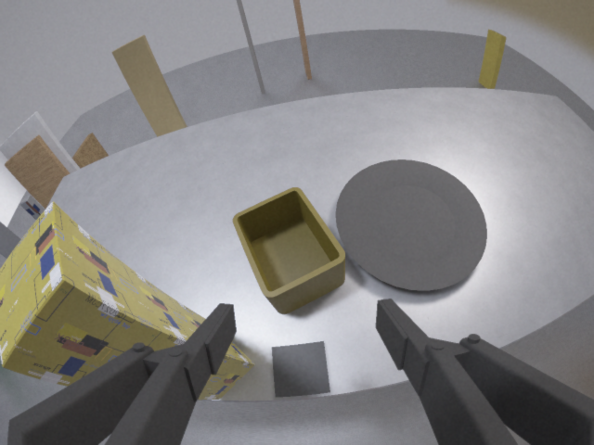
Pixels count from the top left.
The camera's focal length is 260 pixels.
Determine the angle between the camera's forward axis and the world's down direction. 36 degrees
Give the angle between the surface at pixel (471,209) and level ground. 12 degrees
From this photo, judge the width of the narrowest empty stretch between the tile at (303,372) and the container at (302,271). 4.0 cm
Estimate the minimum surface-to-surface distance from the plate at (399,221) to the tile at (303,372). 9.8 cm
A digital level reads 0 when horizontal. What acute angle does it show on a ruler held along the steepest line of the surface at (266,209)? 90 degrees
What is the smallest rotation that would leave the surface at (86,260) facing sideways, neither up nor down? 0 degrees
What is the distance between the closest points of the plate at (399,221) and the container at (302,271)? 1.7 cm
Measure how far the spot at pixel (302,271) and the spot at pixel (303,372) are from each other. 12.8 cm
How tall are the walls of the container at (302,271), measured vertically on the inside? 6.1 cm
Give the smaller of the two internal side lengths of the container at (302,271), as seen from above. 8.4 cm
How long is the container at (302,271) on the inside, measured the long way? 11.2 cm
